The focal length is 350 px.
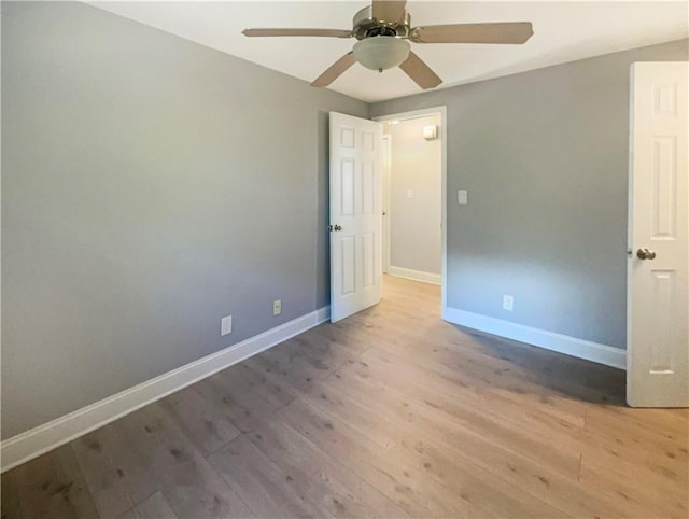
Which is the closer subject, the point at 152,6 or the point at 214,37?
the point at 152,6

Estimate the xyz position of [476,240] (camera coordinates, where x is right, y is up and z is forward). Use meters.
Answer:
(1.22, 0.17, 3.23)

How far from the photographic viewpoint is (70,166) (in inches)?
70.0

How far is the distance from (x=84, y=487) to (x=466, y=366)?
2339 millimetres

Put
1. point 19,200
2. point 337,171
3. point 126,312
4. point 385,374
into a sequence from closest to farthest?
point 19,200 < point 126,312 < point 385,374 < point 337,171

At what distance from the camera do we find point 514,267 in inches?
119

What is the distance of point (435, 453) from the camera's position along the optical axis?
5.69ft

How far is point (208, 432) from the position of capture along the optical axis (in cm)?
190

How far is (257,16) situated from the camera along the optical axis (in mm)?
1905

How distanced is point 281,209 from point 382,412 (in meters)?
1.77

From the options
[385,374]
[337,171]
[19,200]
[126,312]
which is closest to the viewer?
[19,200]

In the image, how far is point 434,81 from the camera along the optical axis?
6.40ft

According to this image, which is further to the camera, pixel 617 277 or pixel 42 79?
pixel 617 277

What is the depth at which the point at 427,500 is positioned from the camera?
1.47m

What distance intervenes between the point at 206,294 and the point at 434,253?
3382 mm

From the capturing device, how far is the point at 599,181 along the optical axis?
253 cm

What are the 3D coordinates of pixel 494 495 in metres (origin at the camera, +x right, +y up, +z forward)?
(0.64, -1.01, 1.49)

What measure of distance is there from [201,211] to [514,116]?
257 cm

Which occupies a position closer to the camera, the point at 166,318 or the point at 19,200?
the point at 19,200

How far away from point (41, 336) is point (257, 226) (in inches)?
57.5

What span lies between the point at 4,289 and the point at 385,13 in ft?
6.83

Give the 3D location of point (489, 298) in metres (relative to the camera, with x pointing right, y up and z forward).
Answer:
(1.34, -0.36, 3.22)

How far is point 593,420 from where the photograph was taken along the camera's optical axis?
198 centimetres
